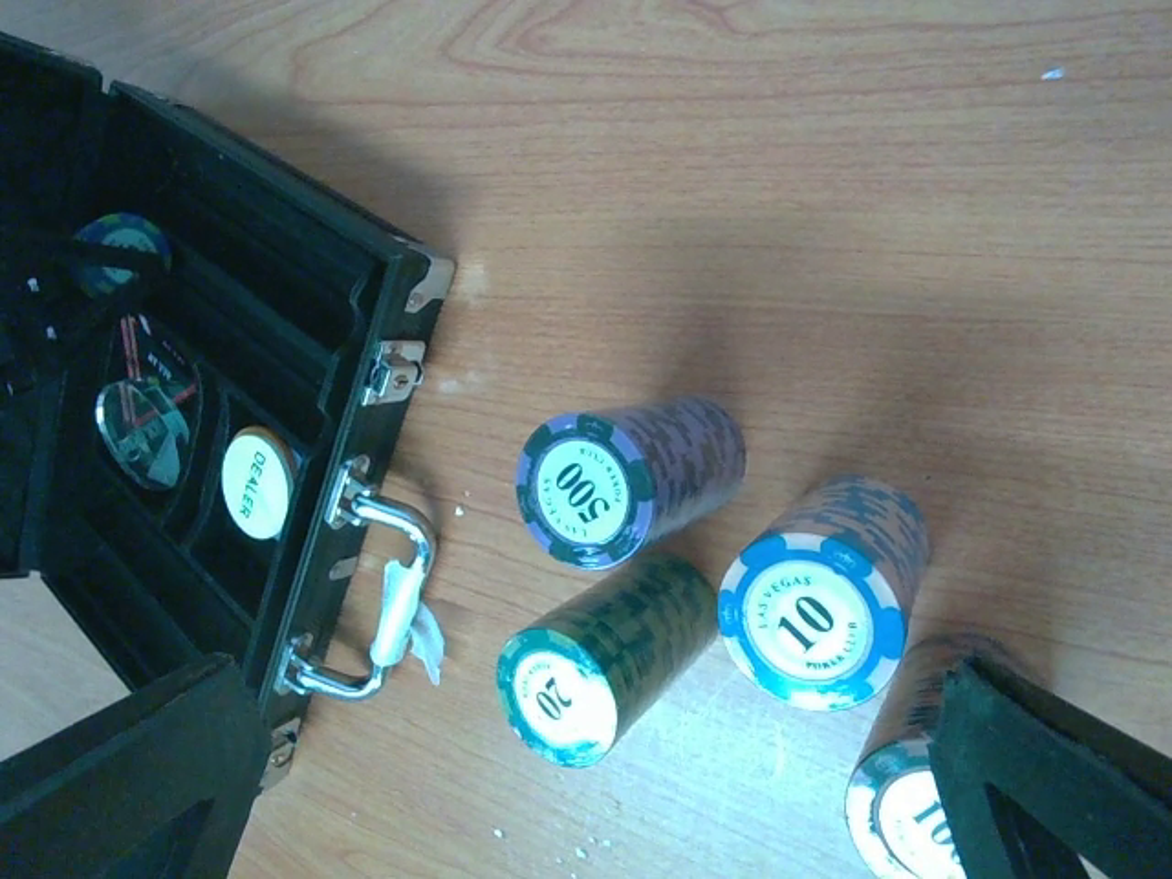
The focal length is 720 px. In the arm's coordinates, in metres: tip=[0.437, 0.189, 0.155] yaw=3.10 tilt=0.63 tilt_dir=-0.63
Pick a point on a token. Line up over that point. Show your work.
Token: pixel (612, 480)
Spot straight below the gripper: (770, 560)
Error right in the picture ≈ -0.039 m
Error up in the picture ≈ 0.013 m
Picture right, in the arm's axes = (cos(yaw), sin(yaw)) = (cos(3.10), sin(3.10)) = (-0.999, 0.042)
Picture up, in the arm's axes = (-sin(yaw), cos(yaw)) = (-0.042, -0.999)
Move = error right × picture right + error up × picture up = -0.039 × (-0.999, 0.042) + 0.013 × (-0.042, -0.999) = (0.038, -0.015) m
New position = tip + move = (0.437, 0.189) + (0.038, -0.015) = (0.475, 0.174) m
Length of the move = √(0.038² + (-0.015)²) = 0.041 m
Lined up to begin with (within 0.02 m)? 0.041 ≥ 0.02, so no
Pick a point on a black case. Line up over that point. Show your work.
Black case: pixel (286, 293)
Spot straight below the gripper: (770, 560)
Error right in the picture ≈ -0.230 m
Error up in the picture ≈ 0.069 m
Picture right, in the arm's axes = (cos(yaw), sin(yaw)) = (cos(3.10), sin(3.10)) = (-0.999, 0.042)
Picture up, in the arm's axes = (-sin(yaw), cos(yaw)) = (-0.042, -0.999)
Move = error right × picture right + error up × picture up = -0.230 × (-0.999, 0.042) + 0.069 × (-0.042, -0.999) = (0.227, -0.079) m
New position = tip + move = (0.437, 0.189) + (0.227, -0.079) = (0.664, 0.110) m
Length of the move = √(0.227² + (-0.079)²) = 0.240 m
Lined up to begin with (within 0.02 m)? 0.240 ≥ 0.02, so no
